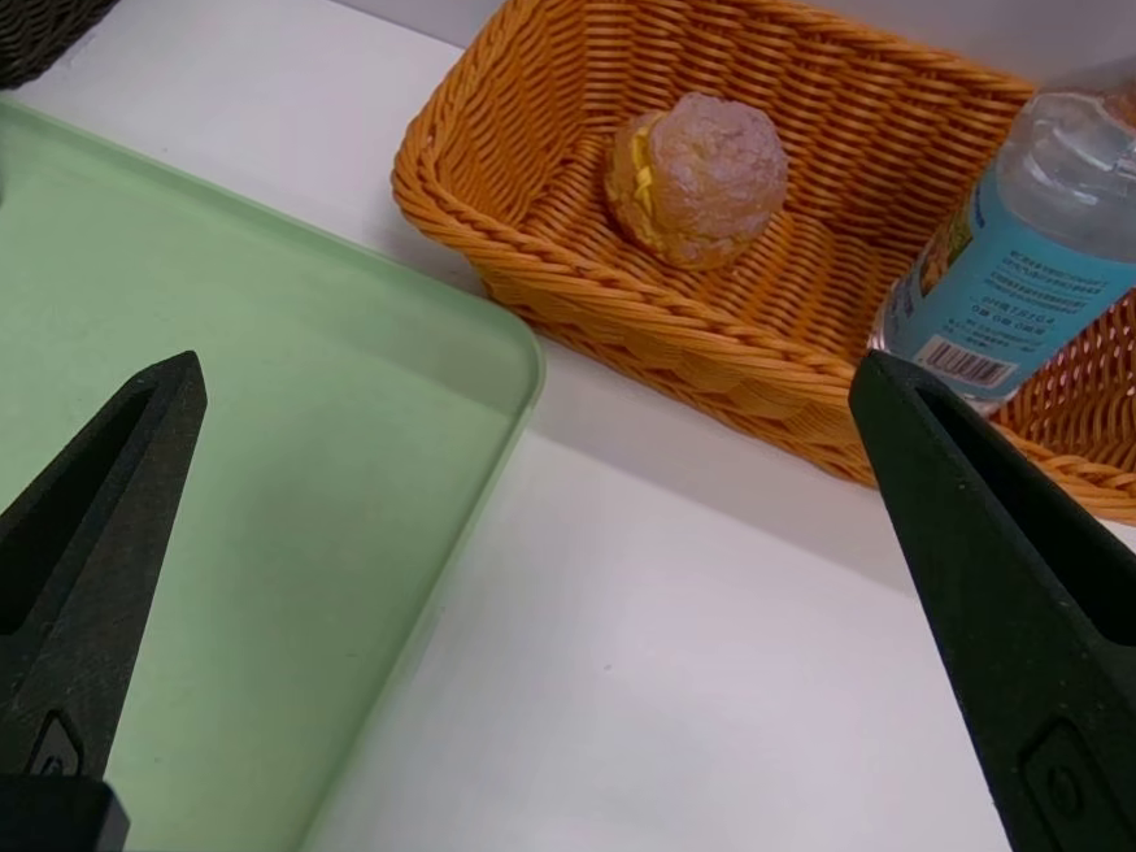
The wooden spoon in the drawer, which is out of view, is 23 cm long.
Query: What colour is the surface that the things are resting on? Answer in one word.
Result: White
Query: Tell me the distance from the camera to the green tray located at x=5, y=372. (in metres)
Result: About 0.346 meters
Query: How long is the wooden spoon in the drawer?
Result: The wooden spoon in the drawer is 23 cm long.
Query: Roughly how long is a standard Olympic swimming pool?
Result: A standard Olympic swimming pool is 50 metres long.
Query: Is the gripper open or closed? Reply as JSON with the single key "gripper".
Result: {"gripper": "open"}
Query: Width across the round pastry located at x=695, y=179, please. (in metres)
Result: About 0.075 meters
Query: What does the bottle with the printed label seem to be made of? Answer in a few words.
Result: Clear plastic
